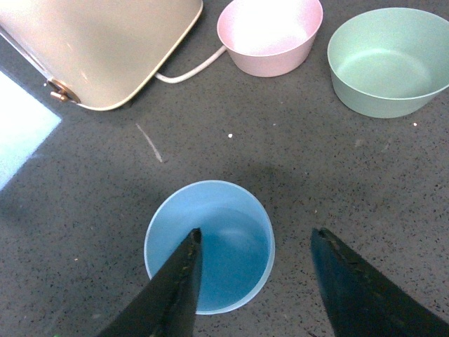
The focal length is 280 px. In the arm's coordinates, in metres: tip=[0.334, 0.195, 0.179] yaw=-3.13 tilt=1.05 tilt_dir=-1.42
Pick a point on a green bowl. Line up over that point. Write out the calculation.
Green bowl: at (389, 53)
Spot straight below the gripper: (265, 269)
Offset right in the picture: about 0.141 m
Offset up in the picture: about 0.233 m
Picture right, in the arm's axes = (cos(yaw), sin(yaw)) = (cos(-3.13), sin(-3.13)) = (-1.000, -0.012)
Picture up, in the arm's axes = (-sin(yaw), cos(yaw)) = (0.012, -1.000)
Move = offset right * picture right + offset up * picture up = 0.141 * (-1.000, -0.012) + 0.233 * (0.012, -1.000) = (-0.138, -0.235) m
Target = tip + move = (0.334, 0.195) + (-0.138, -0.235) = (0.196, -0.040) m
Length of the move = sqrt((-0.138)^2 + (-0.235)^2) = 0.273 m
Lined up before moving (within 0.02 m)? 0.273 >= 0.02, so no
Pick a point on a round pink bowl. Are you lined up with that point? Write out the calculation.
Round pink bowl: at (267, 35)
Spot straight below the gripper: (265, 269)
Offset right in the picture: about 0.012 m
Offset up in the picture: about 0.291 m
Picture right, in the arm's axes = (cos(yaw), sin(yaw)) = (cos(-3.13), sin(-3.13)) = (-1.000, -0.012)
Picture up, in the arm's axes = (-sin(yaw), cos(yaw)) = (0.012, -1.000)
Move = offset right * picture right + offset up * picture up = 0.012 * (-1.000, -0.012) + 0.291 * (0.012, -1.000) = (-0.009, -0.291) m
Target = tip + move = (0.334, 0.195) + (-0.009, -0.291) = (0.325, -0.096) m
Length of the move = sqrt((-0.009)^2 + (-0.291)^2) = 0.291 m
Lined up (within 0.02 m)? 0.291 >= 0.02, so no
